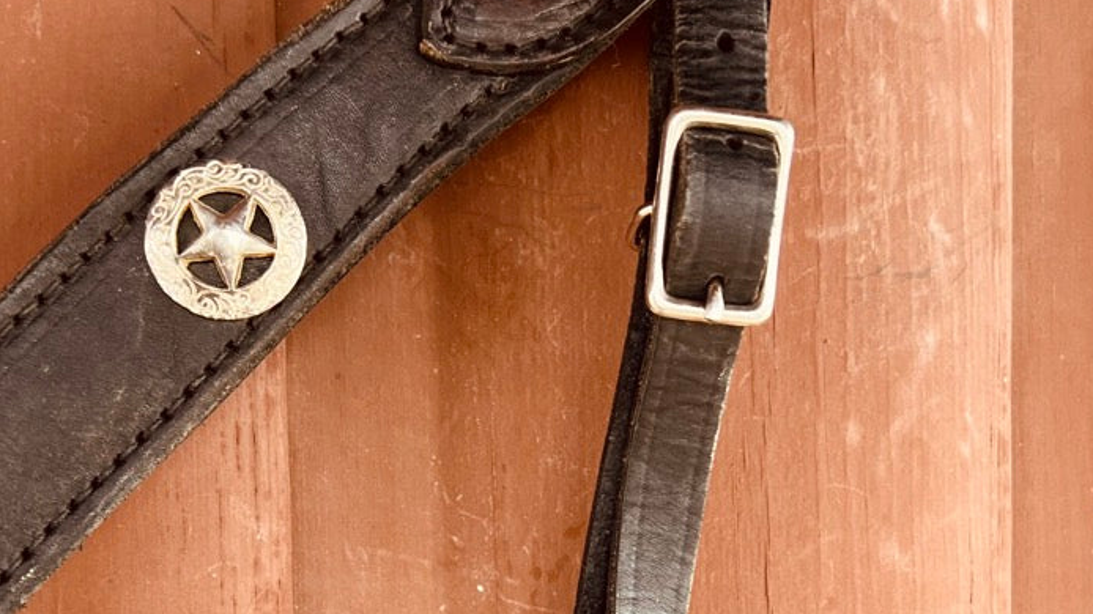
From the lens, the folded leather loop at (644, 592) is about 0.381m away.
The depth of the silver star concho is 0.361m.
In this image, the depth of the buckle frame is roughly 0.365m.
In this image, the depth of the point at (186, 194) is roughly 0.361m.
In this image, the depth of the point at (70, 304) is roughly 0.356m.
